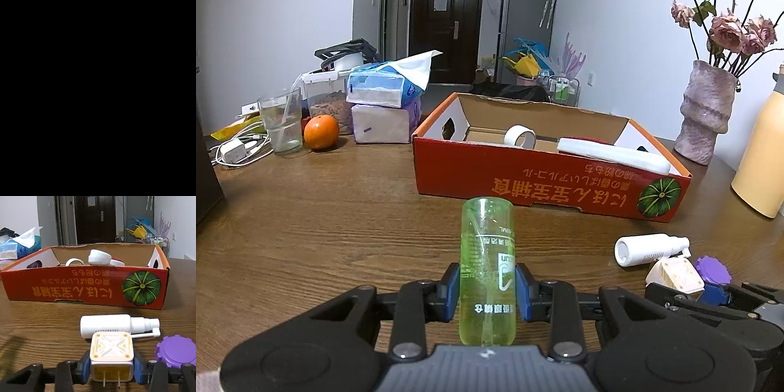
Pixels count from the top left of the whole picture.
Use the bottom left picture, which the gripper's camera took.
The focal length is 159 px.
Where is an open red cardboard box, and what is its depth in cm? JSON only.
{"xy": [79, 289], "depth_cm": 25.4}
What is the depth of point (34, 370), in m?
0.080
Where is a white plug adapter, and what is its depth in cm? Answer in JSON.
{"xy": [111, 355], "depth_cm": 12.4}
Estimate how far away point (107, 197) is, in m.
3.512
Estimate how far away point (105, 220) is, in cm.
391.1
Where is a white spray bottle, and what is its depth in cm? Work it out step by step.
Pixel: (109, 326)
Opposite edges: (80, 327), (159, 325)
Size in the image = sqrt((159 - 80)^2 + (327 - 325)^2) = 79 px
Real size: about 9.6 cm
Distance = focal length * real size / size in the image = 159 * 9.6 / 79 = 19.3 cm
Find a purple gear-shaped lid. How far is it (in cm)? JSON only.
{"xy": [178, 353], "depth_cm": 15.3}
